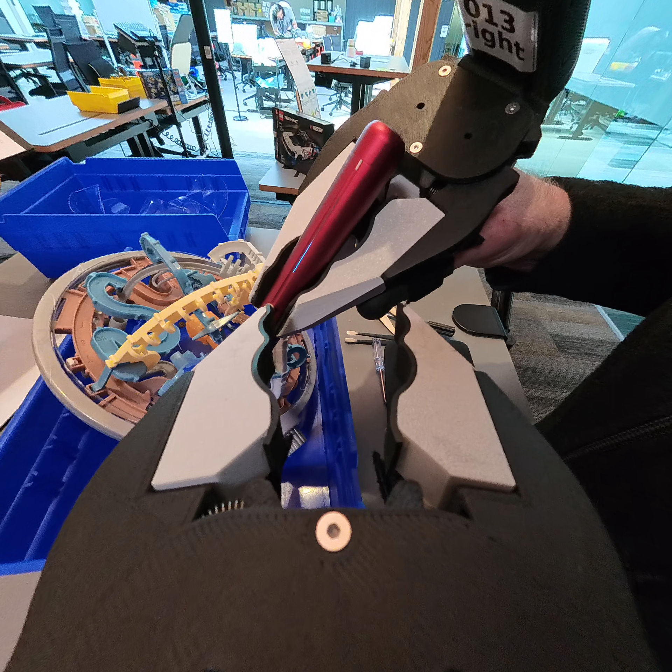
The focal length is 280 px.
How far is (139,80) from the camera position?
2.204 metres

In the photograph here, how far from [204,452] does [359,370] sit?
277 mm

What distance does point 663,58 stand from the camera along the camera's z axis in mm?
1924

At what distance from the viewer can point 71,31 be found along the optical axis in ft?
13.196

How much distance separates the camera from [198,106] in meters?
2.766

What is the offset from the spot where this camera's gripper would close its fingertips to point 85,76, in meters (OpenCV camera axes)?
(-2.234, -2.302, 2.363)

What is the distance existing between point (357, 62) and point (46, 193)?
2.507 m

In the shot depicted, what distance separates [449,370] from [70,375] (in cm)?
20.8

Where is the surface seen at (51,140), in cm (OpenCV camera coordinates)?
(-153.0, -105.5, 151.9)

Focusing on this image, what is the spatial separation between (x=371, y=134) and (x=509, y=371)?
0.330 m

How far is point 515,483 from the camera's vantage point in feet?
0.197

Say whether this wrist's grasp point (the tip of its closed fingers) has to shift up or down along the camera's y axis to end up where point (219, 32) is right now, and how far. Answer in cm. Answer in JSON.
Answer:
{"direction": "up", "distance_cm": 427.6}

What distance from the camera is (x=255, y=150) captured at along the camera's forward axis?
12.498 ft

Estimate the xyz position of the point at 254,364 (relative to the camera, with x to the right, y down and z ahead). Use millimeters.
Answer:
(-27, 9, 93)

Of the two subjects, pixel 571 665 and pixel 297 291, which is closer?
pixel 571 665

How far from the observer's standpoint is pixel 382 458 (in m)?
0.270

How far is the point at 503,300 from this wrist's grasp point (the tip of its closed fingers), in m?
0.384

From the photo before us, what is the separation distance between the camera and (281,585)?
0.141ft

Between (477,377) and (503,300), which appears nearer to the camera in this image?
(477,377)

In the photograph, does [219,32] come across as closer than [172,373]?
No

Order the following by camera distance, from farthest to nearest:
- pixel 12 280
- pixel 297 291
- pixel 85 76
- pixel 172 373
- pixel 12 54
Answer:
pixel 12 54, pixel 85 76, pixel 12 280, pixel 172 373, pixel 297 291

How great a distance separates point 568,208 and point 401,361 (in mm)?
166

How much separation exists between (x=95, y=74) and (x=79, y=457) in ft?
12.985

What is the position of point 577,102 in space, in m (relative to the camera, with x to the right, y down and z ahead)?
(2.651, -2.567, 3.093)

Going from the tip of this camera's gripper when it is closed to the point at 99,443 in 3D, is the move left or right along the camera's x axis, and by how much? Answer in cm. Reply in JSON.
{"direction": "left", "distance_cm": 19.3}

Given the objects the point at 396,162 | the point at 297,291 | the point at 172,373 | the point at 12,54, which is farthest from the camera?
the point at 12,54

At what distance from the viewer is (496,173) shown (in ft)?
0.411
